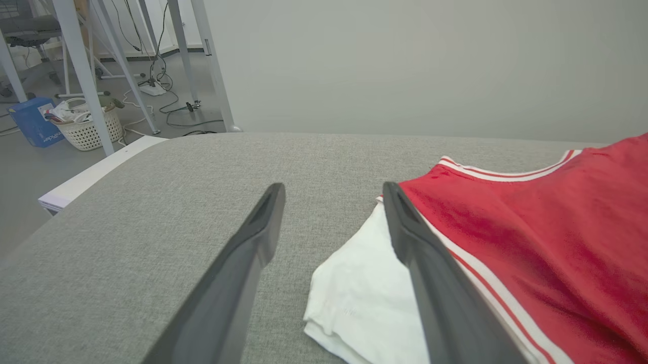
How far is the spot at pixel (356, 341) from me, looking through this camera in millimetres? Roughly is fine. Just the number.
144
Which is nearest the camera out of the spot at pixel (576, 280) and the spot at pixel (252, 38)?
spot at pixel (576, 280)
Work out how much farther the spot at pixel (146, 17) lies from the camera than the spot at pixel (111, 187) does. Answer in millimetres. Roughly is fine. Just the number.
1487
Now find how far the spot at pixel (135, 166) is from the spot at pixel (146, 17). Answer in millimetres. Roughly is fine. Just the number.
2140
